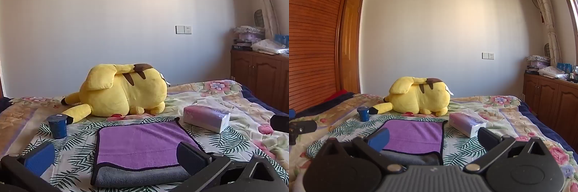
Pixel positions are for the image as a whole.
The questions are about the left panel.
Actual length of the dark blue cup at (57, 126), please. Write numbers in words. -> Eight centimetres.
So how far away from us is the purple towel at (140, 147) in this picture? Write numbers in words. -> Fifty centimetres.
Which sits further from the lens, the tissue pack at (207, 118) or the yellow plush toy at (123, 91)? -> The yellow plush toy.
